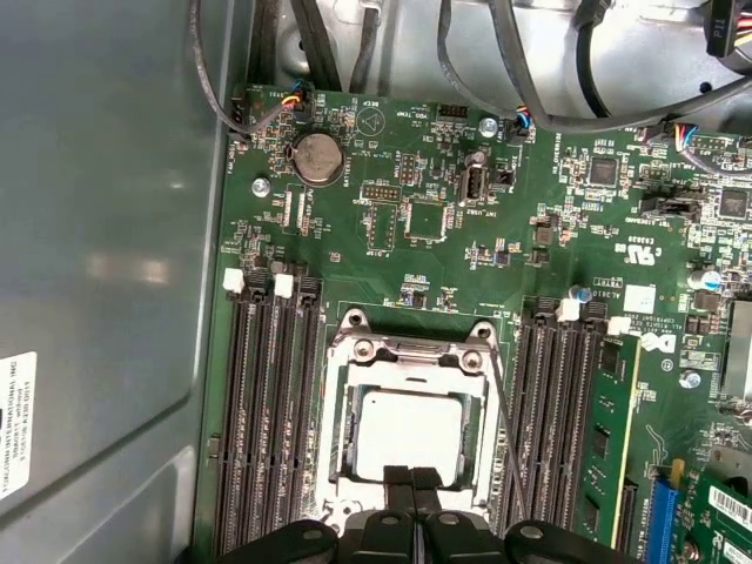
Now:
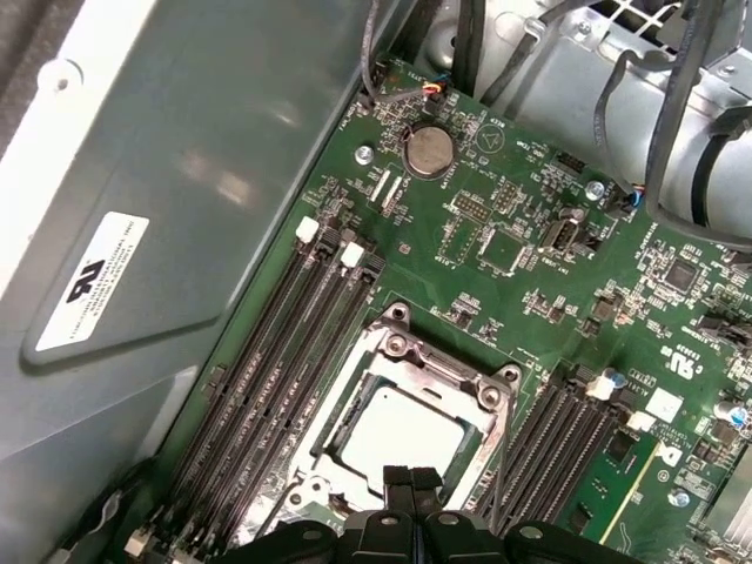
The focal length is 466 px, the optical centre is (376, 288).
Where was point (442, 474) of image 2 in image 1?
[455, 454]
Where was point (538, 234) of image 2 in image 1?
[453, 190]
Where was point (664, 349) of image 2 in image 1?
[617, 247]
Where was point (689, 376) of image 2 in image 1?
[651, 262]
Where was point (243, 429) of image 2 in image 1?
[259, 485]
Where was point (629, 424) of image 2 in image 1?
[609, 333]
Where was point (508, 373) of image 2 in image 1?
[480, 331]
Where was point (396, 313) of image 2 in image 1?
[353, 319]
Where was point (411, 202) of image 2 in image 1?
[323, 212]
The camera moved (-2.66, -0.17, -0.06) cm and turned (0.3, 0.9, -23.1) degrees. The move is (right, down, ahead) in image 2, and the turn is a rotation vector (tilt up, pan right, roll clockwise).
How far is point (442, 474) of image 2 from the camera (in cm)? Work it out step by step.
In image 1: (455, 454)
Lens distortion: small
Without the rotation = (455, 454) rotated by (-0.3, -0.9, 23.1) degrees = (376, 473)
Parallax in x = 376 - 442 = -66 px
Pixels from centre = 376 - 376 = 0 px
Depth = (focal length · move right - pixels from centre · move ahead) / parallax = (466 · (-2.66) - 0 · (-0.06)) / (-66) = (-1239.56 - 0) / (-66) = -1239.56 / (-66) = 18.8 cm
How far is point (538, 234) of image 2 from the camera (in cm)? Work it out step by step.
In image 1: (453, 190)
Lens distortion: small
Without the rotation = (453, 190) rotated by (-0.3, -0.9, 23.1) degrees = (477, 229)
Parallax in x = 477 - 538 = -61 px
Pixels from centre = 477 - 376 = 101 px
Depth = (focal length · move right - pixels from centre · move ahead) / parallax = (466 · (-2.66) - 101 · (-0.06)) / (-61) = (-1239.56 - (-6.06)) / (-61) = -1233.5 / (-61) = 20.2 cm
